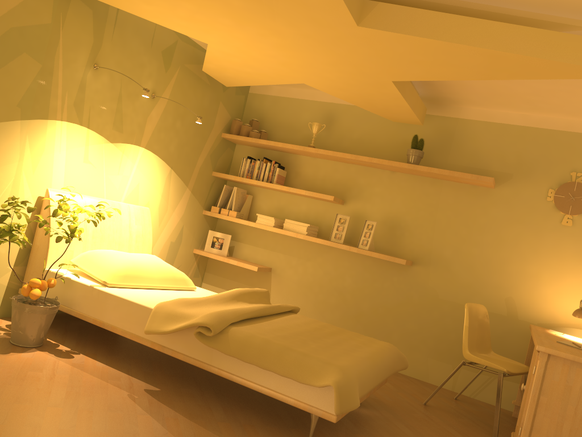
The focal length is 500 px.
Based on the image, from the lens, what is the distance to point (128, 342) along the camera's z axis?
11.2ft

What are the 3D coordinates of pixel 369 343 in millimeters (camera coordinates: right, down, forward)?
(489, 784, 3154)

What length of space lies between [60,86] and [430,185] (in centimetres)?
305

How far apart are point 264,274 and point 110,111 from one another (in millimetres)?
2169

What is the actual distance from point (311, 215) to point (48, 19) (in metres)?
2.75

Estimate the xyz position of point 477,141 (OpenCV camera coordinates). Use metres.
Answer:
(1.62, -0.67, 4.36)

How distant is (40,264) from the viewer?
3295 millimetres

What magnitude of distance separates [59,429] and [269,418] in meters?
1.07

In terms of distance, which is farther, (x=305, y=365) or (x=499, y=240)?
(x=499, y=240)

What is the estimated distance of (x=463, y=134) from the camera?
174 inches

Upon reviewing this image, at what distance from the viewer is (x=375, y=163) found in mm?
4443

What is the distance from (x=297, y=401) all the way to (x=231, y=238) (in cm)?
277

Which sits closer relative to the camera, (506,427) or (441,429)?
(441,429)

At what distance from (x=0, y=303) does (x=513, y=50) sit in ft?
11.2

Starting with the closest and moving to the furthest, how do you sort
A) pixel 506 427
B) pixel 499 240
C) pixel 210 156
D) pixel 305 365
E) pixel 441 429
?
pixel 305 365, pixel 441 429, pixel 506 427, pixel 499 240, pixel 210 156

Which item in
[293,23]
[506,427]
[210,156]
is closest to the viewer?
[293,23]

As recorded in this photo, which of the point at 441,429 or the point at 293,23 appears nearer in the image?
the point at 293,23

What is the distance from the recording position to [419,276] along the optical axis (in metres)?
4.44

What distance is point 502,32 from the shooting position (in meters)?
2.60

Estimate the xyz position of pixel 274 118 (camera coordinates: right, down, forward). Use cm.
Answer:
(-17, -104, 520)

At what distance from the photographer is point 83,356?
2.95 m

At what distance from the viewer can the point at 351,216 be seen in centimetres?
475

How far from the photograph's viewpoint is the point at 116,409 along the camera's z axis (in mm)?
2358
